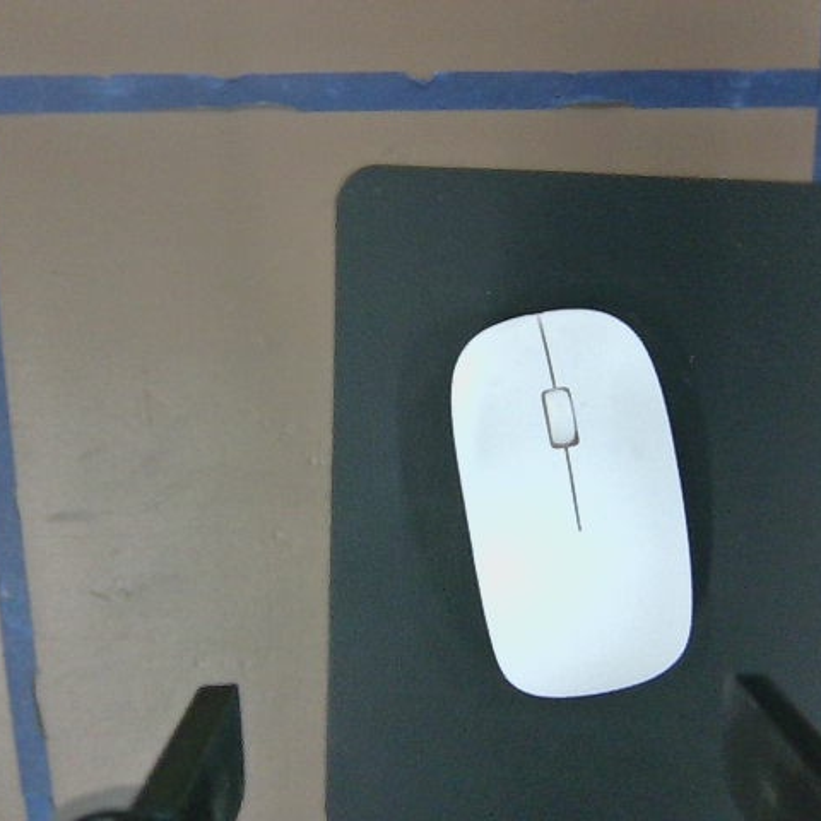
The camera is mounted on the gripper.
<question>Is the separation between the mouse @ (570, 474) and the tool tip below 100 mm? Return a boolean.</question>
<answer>true</answer>
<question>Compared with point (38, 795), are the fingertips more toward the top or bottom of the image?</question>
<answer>top</answer>
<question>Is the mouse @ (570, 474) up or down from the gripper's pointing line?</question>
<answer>up</answer>
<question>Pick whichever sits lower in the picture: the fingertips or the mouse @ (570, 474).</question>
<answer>the fingertips</answer>
